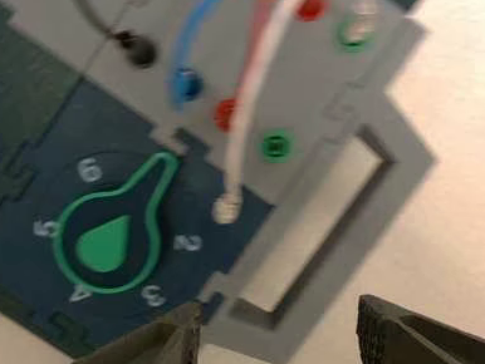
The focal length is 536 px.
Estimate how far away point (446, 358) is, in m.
0.093
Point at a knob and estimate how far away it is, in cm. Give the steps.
Pixel: (112, 237)
Edges: (65, 209), (159, 228)
Size in pixels = sqrt((159 - 65)^2 + (228 - 209)^2) = 96 px
Real size ≈ 3.8 cm
Distance = focal length * real size / size in pixels = 536 * 3.8 / 96 = 21.2 cm
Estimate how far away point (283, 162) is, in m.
0.231
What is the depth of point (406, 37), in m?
0.223
